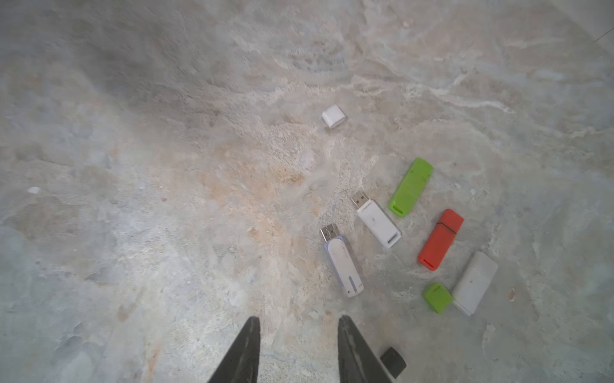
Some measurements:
To approach the black cap at pixel column 392, row 362 from its side facing away from the gripper, should you come in from the left or right, in the camera's view?
A. left
B. right

B

Would nudging the pale capped drive at pixel column 474, row 281 a little to the left in the camera's view make the gap between the pale capped drive at pixel column 474, row 281 and the gripper larger or smaller?
A. smaller
B. larger

A

Pulling the red drive at pixel column 440, row 239 to centre it in the picture: is the leading edge its left or right side?
A. left
B. right

A

For an observer opposite the camera and looking at it, does the loose white cap at pixel column 333, row 116 appear to the right of the pale capped drive at pixel column 474, row 281?
A. yes
B. no

A

Moving sideways, through which edge could the red drive at pixel column 440, row 239 leave the frame after the shorter trip: right or left?
A. left
B. right

B

Imagine wiping the image blank with a sideways stroke beginning at the right border. Does the loose green cap at pixel column 437, row 297 vanish ahead of the centre point?
A. no
B. yes

B

